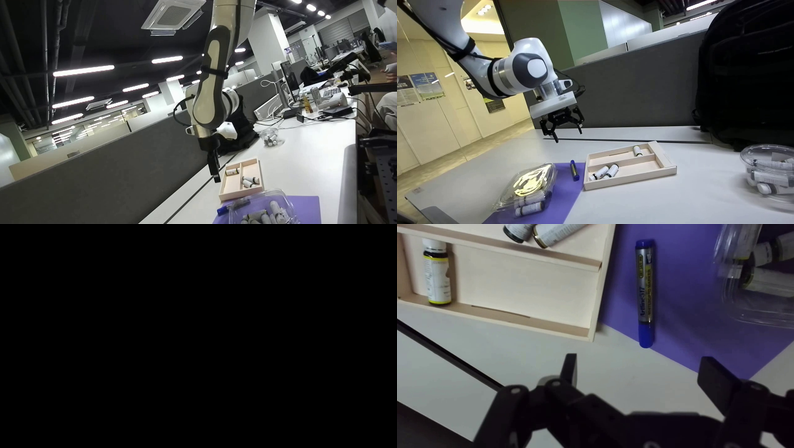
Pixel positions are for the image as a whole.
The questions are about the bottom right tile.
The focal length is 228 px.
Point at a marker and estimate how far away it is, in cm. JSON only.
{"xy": [644, 292], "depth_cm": 25.5}
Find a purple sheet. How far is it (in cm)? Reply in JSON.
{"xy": [682, 302], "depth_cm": 27.3}
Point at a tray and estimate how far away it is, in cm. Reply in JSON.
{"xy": [527, 286], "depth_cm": 28.2}
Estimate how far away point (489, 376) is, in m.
0.364
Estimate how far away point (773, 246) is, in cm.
21.7
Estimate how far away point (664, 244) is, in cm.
24.6
